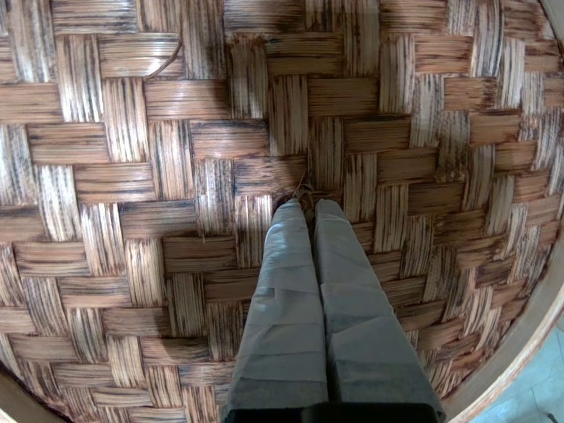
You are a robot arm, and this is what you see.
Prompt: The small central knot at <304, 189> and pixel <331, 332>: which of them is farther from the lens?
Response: The small central knot at <304, 189>.

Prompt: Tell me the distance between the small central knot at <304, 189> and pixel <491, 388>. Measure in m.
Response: ~0.129 metres.

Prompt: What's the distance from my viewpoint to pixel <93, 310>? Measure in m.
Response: ~0.133 metres.

